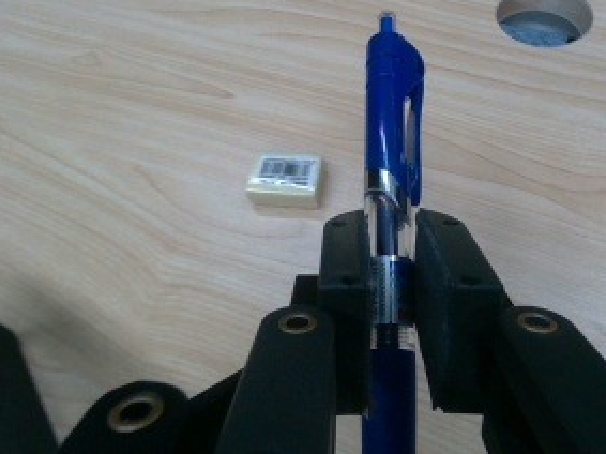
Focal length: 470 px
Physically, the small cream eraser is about 3.2 cm in length.
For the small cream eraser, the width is 2.2 cm.
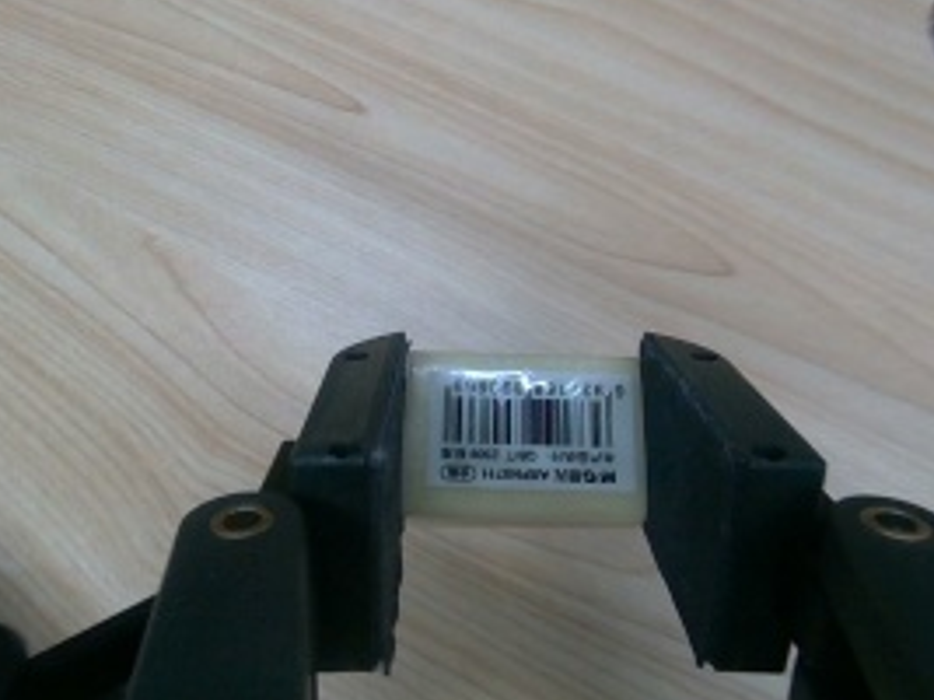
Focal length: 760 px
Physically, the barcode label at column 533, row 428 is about 2.7 cm in length.
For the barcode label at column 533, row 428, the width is 1.6 cm.
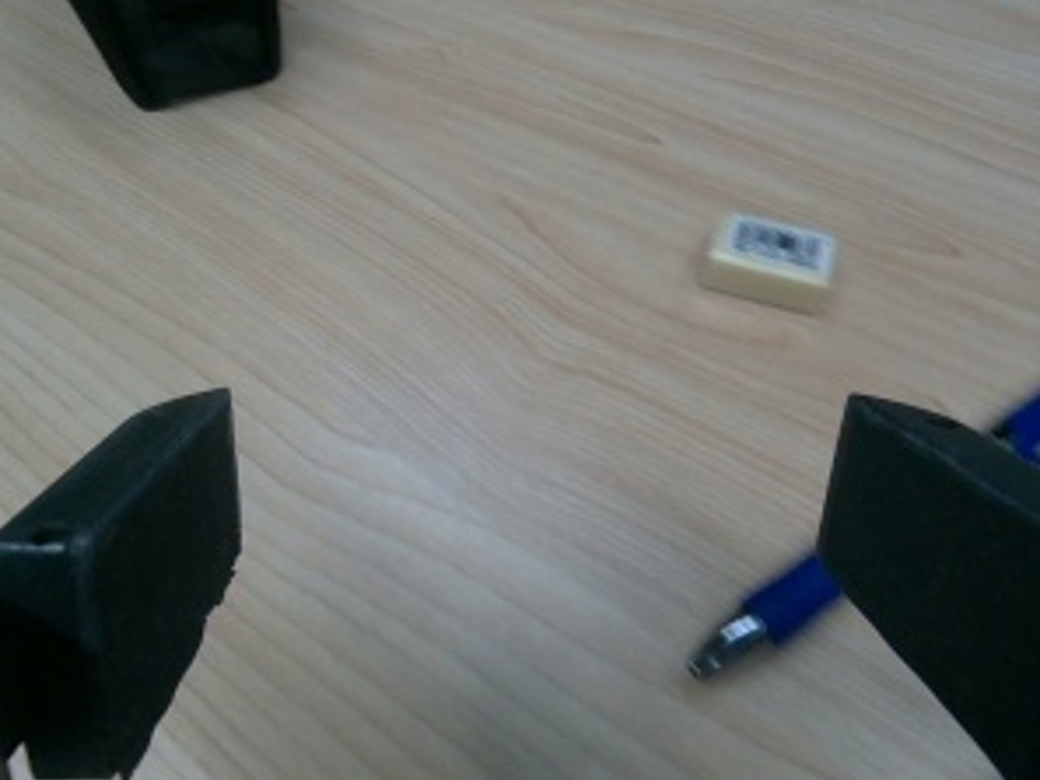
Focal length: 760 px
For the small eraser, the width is 3.1 cm.
